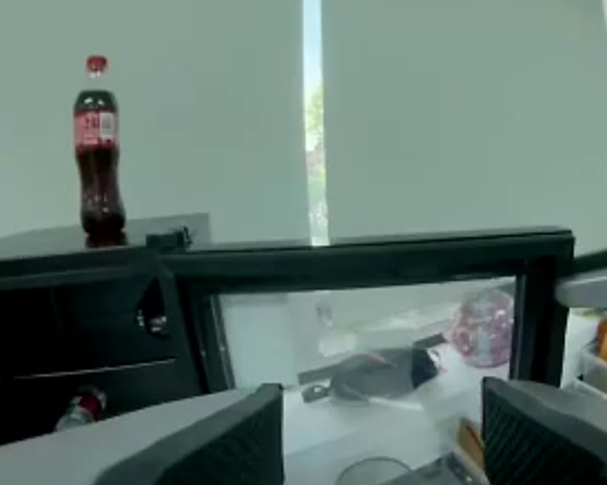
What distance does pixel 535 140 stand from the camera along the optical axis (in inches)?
45.38

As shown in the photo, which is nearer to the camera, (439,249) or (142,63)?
(439,249)

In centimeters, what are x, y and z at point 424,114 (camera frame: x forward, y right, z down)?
(101.4, 39.3, -43.3)

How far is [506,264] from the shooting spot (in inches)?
10.40

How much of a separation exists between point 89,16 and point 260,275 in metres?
0.934

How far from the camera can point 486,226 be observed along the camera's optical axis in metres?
1.170

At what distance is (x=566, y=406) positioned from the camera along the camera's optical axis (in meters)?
0.073

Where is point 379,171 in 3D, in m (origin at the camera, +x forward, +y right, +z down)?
(1.020, 0.238, -0.225)

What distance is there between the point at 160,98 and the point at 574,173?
1734mm

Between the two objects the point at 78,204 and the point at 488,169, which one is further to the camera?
the point at 488,169

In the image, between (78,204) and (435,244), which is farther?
(78,204)

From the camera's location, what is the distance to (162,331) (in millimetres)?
402

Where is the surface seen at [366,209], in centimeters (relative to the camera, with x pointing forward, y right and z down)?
(103.6, 19.7, -10.5)

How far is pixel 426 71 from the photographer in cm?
98.6

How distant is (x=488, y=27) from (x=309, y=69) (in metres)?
0.765

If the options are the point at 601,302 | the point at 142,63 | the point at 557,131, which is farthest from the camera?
the point at 557,131

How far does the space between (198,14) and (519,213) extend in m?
1.365

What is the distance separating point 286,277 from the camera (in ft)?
0.959

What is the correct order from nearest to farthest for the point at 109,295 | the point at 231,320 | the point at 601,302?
the point at 601,302 < the point at 231,320 < the point at 109,295

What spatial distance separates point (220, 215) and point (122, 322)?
0.388 meters

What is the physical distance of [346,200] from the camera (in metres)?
1.015

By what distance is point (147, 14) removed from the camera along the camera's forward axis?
77.3 cm

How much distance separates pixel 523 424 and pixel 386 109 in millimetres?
1041
